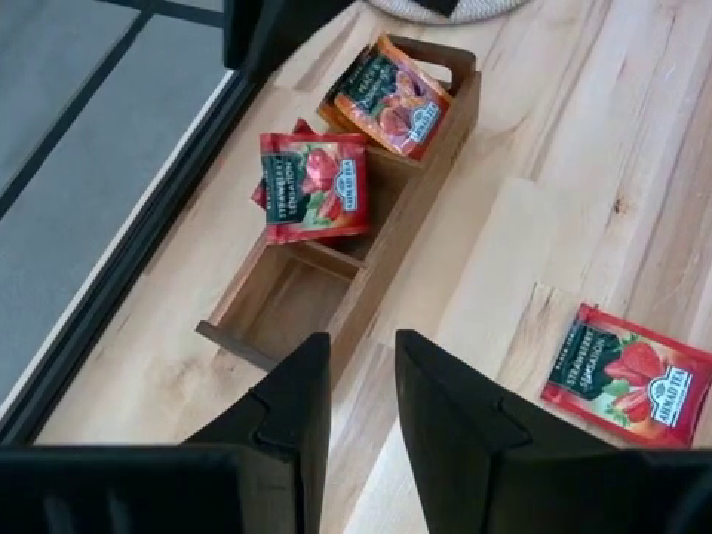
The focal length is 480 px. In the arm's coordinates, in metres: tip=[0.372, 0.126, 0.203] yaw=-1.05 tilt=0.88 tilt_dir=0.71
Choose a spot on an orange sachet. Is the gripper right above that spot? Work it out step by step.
Orange sachet: pixel (390, 101)
Spot straight below the gripper: (416, 468)
Gap right in the picture ≈ 0.008 m, after correcting for the viewing angle (in raw pixels, the point is left of the landing spot)
Gap up in the picture ≈ 0.215 m
Picture right, in the arm's axes = (cos(yaw), sin(yaw)) = (cos(-1.05), sin(-1.05)) = (0.498, -0.867)
Picture up, in the arm's axes = (-sin(yaw), cos(yaw)) = (0.867, 0.498)
Move = gap right · picture right + gap up · picture up = 0.008 · (0.498, -0.867) + 0.215 · (0.867, 0.498) = (0.190, 0.100) m
Goal = tip + move = (0.372, 0.126) + (0.190, 0.100) = (0.562, 0.226) m
Distance to move = √(0.190² + 0.100²) = 0.215 m
Lined up (within 0.02 m)? 0.215 ≥ 0.02, so no
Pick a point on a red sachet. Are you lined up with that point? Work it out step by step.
Red sachet: pixel (315, 187)
Spot straight below the gripper: (416, 468)
Gap right in the picture ≈ -0.044 m
Gap up in the picture ≈ 0.155 m
Picture right, in the arm's axes = (cos(yaw), sin(yaw)) = (cos(-1.05), sin(-1.05)) = (0.498, -0.867)
Picture up, in the arm's axes = (-sin(yaw), cos(yaw)) = (0.867, 0.498)
Move = gap right · picture right + gap up · picture up = -0.044 · (0.498, -0.867) + 0.155 · (0.867, 0.498) = (0.112, 0.115) m
Goal = tip + move = (0.372, 0.126) + (0.112, 0.115) = (0.484, 0.241) m
Distance to move = √(0.112² + 0.115²) = 0.161 m
Lined up (within 0.02 m)? 0.161 ≥ 0.02, so no
